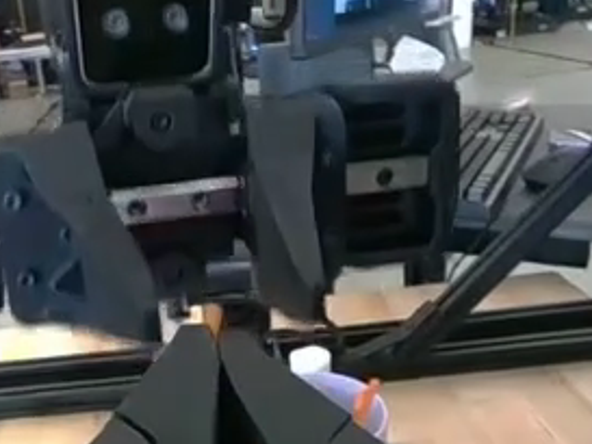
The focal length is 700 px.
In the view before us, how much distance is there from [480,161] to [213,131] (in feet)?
2.472

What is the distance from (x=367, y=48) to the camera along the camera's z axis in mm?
1110

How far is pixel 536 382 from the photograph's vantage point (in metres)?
0.631

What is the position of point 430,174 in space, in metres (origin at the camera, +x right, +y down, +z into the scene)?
(0.041, -0.015, 0.239)

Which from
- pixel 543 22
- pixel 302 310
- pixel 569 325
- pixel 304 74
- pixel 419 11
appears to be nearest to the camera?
pixel 302 310

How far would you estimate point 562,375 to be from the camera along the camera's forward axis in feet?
2.100

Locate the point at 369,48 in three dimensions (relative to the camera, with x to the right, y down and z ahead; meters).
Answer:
(0.105, -0.263, 1.116)

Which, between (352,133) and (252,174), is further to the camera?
(352,133)

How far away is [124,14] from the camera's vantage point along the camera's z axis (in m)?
0.203

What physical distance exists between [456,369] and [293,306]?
51.1 centimetres

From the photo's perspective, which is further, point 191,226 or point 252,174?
point 191,226

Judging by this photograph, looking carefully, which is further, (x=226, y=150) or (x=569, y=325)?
(x=569, y=325)

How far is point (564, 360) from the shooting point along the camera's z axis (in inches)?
25.91

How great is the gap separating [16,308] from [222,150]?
0.262 feet

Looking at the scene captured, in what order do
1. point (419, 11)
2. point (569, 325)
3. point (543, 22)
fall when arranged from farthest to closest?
1. point (543, 22)
2. point (419, 11)
3. point (569, 325)

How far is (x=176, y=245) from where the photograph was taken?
218 mm

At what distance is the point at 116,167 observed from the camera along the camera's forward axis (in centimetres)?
21.0

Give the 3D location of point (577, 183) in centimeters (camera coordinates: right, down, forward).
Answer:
(21.6, -3.0, 61.2)

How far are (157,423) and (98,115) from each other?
0.159 m

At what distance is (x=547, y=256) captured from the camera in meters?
0.820

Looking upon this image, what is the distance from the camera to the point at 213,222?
0.719ft

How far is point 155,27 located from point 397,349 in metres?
0.472

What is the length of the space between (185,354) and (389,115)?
0.488 feet
